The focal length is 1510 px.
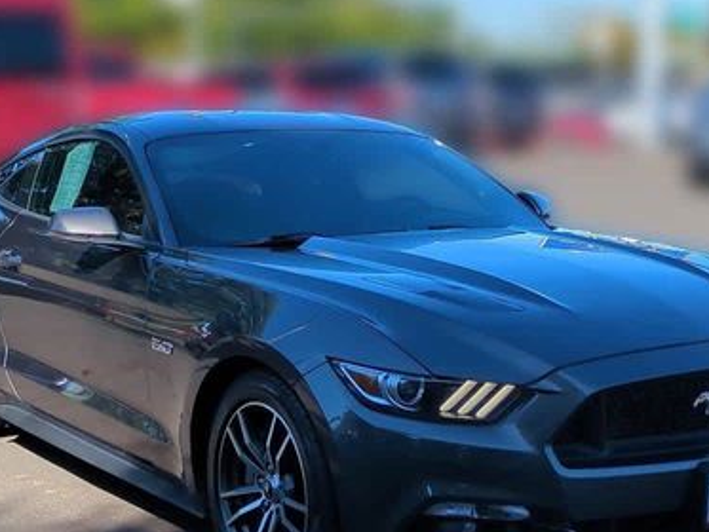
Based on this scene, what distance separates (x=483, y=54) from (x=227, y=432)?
42426 millimetres

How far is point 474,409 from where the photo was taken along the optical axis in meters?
4.02

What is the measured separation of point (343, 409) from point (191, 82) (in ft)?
57.6

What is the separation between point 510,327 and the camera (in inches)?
165

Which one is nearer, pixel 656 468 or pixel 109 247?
pixel 656 468

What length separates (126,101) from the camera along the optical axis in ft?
64.8

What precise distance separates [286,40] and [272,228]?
41.2 meters

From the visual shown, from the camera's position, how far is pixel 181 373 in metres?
4.81

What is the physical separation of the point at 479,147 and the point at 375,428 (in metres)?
21.8

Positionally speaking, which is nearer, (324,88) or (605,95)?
(324,88)

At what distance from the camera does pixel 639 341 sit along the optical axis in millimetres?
4202

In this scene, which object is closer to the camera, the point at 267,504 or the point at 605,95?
the point at 267,504

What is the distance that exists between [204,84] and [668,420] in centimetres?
1755

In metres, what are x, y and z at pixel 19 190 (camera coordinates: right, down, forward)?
(-1.41, -0.31, 6.41)

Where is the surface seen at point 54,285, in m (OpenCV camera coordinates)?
(-1.12, 0.07, 5.67)

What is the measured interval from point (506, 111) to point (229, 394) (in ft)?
72.9

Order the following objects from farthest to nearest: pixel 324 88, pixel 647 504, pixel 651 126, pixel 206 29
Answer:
pixel 206 29
pixel 651 126
pixel 324 88
pixel 647 504

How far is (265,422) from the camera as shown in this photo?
15.0 feet

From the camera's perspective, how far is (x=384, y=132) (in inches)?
244

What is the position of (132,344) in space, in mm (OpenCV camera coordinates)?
(-749, 266, 5108)

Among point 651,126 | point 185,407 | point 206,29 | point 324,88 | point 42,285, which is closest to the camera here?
point 185,407

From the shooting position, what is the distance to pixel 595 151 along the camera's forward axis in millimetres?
28260

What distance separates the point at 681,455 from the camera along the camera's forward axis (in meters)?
4.11
